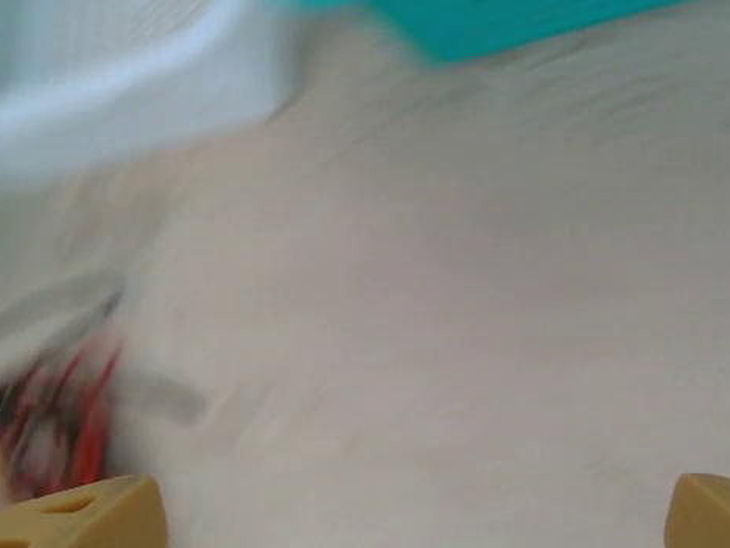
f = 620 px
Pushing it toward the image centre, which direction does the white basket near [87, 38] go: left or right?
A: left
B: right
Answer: B
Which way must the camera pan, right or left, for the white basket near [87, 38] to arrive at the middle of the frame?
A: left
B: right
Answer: A
